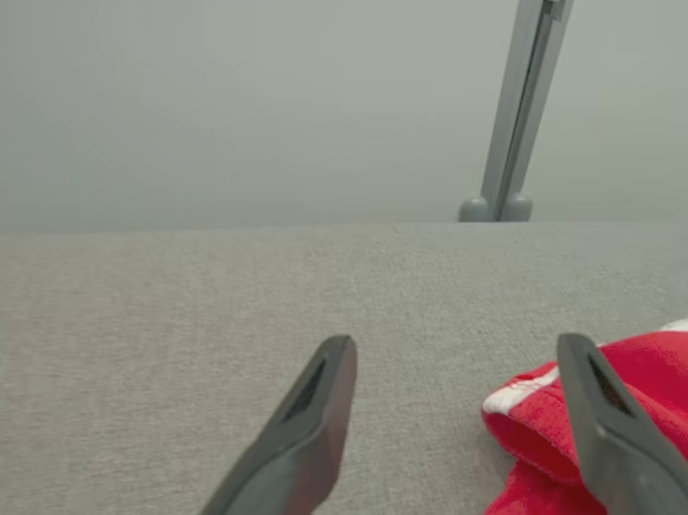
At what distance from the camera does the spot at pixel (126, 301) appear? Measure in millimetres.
318 millimetres
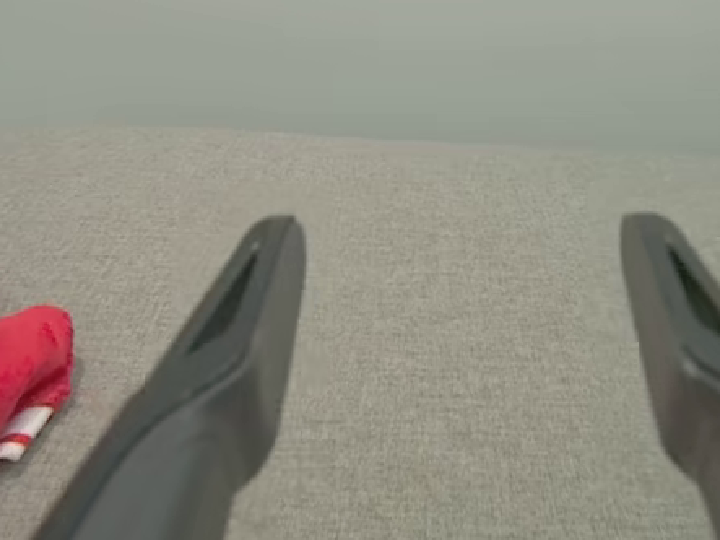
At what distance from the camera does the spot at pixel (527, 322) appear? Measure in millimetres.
304 millimetres
